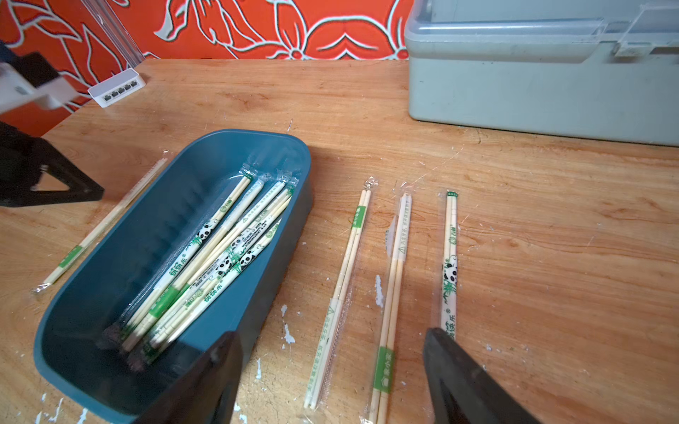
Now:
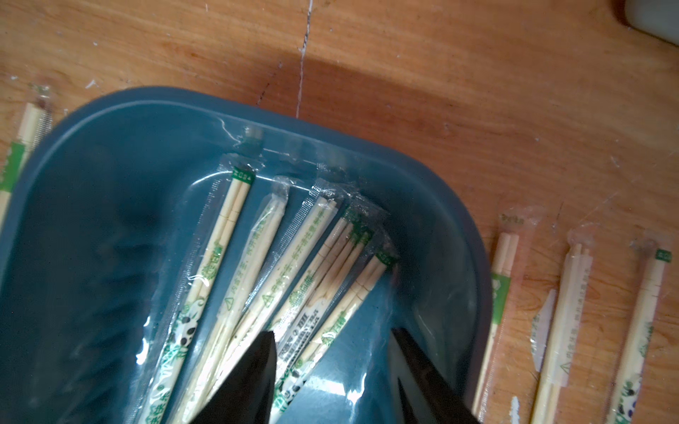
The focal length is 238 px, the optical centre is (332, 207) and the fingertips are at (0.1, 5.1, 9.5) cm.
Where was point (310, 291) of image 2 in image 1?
[265, 216]
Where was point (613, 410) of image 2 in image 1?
[443, 280]
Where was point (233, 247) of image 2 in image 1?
[237, 201]
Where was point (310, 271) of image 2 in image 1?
[267, 208]
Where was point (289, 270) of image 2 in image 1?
[258, 207]
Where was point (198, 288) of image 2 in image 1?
[216, 215]
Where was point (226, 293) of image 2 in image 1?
[229, 217]
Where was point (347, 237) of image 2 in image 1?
[285, 194]
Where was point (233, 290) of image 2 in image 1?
[232, 216]
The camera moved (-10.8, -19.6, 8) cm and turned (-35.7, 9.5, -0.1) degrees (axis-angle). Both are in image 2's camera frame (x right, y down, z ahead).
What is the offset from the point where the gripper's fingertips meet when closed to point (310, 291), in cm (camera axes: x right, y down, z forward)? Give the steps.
In image 1: (265, 216)
Lens distortion: small
Without the rotation = (265, 216) rotated by (35.7, -9.5, 0.1) degrees = (199, 43)
Shift in y = 43 - 291 = -248 px
Pixels from centre = 43 - 207 = -164 px
Depth = (focal length * move down - pixels from centre * move ahead) / shift = (238 * (-19.6) - (-164) * 8) / (-248) = (-4664.8 - (-1312)) / (-248) = -3352.8 / (-248) = 13.5 cm
Right of the camera: about -1.3 cm
Down from the camera: about 4.5 cm
Offset = (right, down, depth) - fingertips = (-1.3, 4.5, 13.5) - (0.1, 5.1, 9.5) = (-1.4, -0.6, 4.0) cm
Would closing now pinch that exact spot? no
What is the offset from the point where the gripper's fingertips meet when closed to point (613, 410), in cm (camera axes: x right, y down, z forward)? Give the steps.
In image 1: (443, 280)
Lens distortion: small
Without the rotation = (443, 280) rotated by (35.7, -9.5, 0.1) degrees = (398, 127)
Shift in y = 127 - 410 = -283 px
Pixels from centre = 127 - 207 = -80 px
Depth = (focal length * move down - pixels from centre * move ahead) / shift = (238 * (-19.6) - (-80) * 8) / (-283) = (-4664.8 - (-640)) / (-283) = -4024.8 / (-283) = 14.2 cm
Right of the camera: about 16.7 cm
Down from the camera: about 11.3 cm
Offset = (right, down, depth) - fingertips = (16.7, 11.3, 14.2) - (0.1, 5.1, 9.5) = (16.6, 6.2, 4.7) cm
Would closing now pinch that exact spot? no
